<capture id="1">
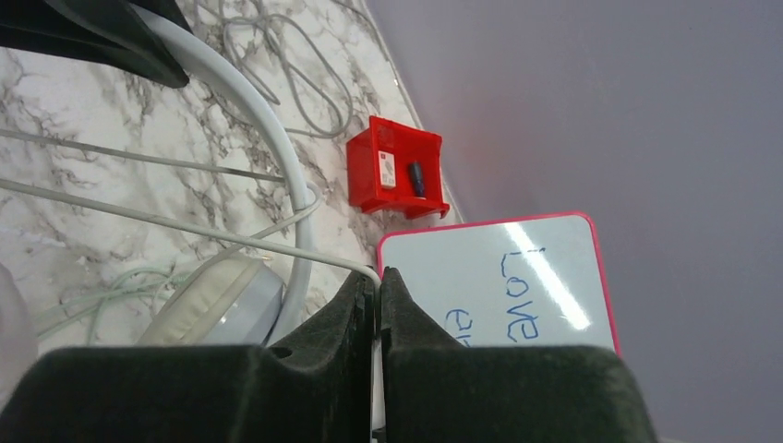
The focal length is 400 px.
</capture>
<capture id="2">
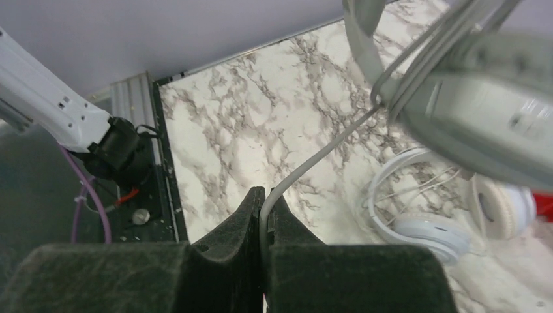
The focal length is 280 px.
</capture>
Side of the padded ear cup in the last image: right.
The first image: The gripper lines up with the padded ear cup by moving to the left.
